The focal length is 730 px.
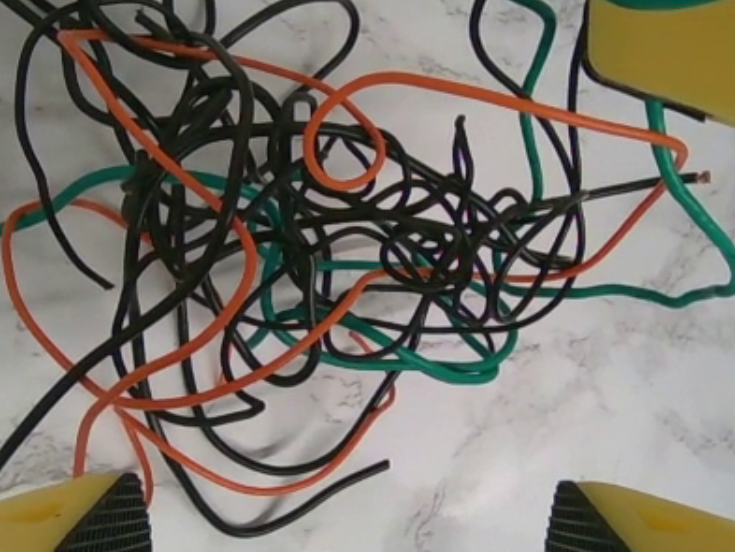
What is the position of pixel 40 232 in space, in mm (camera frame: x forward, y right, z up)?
(172, -78, 10)

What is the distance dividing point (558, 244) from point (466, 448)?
0.09 m

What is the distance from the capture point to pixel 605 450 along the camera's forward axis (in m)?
0.30

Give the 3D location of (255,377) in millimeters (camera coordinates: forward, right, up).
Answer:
(174, -27, -24)

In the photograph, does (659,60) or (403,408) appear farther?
(403,408)

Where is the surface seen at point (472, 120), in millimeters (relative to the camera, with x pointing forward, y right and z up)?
(272, 39, 57)

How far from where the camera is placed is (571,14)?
32.0 cm

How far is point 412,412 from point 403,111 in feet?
0.33

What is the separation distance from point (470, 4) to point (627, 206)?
0.388 feet

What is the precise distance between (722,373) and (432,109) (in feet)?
0.72

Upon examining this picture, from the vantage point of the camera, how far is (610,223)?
1.055 feet

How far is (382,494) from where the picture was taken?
22.8 cm

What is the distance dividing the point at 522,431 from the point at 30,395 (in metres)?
0.17

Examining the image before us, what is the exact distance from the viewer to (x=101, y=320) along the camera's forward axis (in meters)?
0.18

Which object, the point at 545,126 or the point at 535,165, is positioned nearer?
the point at 535,165

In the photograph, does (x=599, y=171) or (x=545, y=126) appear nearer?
(x=545, y=126)

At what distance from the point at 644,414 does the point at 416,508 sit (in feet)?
0.45

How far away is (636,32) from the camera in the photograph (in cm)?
11.2

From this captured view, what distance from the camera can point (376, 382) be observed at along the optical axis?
231 mm

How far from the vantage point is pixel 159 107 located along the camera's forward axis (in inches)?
7.67

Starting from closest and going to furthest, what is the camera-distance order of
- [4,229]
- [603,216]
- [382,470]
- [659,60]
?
1. [659,60]
2. [4,229]
3. [382,470]
4. [603,216]

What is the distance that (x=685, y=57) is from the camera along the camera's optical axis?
0.347 ft

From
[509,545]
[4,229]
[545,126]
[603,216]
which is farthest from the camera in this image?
[603,216]
